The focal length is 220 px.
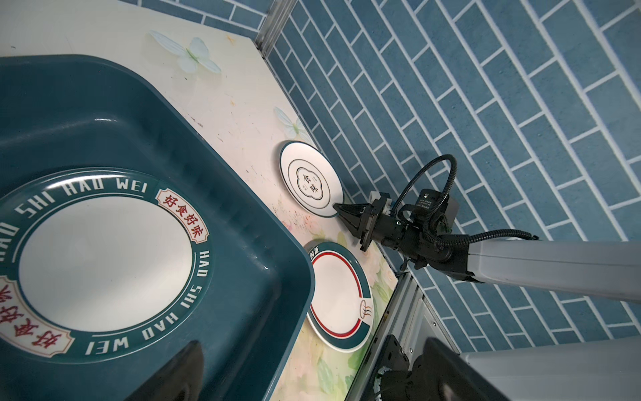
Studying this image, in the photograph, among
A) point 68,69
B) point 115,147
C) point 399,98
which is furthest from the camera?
point 399,98

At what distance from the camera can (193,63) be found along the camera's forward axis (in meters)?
0.420

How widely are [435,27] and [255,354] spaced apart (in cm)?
60.7

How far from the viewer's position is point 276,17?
1.917 ft

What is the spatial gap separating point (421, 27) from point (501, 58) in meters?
0.156

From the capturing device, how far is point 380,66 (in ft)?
1.671

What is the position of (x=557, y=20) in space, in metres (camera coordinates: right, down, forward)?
(0.383, -0.291, 0.353)

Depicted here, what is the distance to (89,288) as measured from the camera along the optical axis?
0.678 ft

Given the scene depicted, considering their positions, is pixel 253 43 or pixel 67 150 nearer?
pixel 67 150

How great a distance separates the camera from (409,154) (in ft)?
1.757

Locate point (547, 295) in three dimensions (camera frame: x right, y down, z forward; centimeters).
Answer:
(50.6, 15.1, 47.9)

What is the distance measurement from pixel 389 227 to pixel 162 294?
0.360 m

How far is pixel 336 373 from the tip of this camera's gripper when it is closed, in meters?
0.324

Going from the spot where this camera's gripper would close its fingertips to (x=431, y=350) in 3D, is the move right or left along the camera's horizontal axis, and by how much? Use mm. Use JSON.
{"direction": "right", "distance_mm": 46}

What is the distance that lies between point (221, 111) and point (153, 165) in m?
0.177

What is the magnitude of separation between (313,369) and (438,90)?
54.2cm

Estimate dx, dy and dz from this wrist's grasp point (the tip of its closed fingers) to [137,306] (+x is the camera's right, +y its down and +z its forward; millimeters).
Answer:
(-173, 30, 129)

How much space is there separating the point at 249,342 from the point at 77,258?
195mm

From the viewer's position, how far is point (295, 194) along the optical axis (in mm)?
455

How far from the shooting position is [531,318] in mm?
510

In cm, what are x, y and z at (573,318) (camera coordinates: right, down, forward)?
(54.9, 19.3, 46.9)

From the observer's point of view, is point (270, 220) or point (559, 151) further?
point (559, 151)

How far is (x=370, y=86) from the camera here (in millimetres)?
534

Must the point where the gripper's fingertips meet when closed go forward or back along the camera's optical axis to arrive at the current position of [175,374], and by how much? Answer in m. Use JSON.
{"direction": "back", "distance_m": 0.021}

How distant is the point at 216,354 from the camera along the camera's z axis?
262 millimetres

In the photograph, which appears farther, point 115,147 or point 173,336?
point 115,147

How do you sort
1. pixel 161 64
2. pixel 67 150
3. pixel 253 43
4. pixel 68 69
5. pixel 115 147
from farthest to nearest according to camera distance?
pixel 253 43 → pixel 161 64 → pixel 115 147 → pixel 67 150 → pixel 68 69
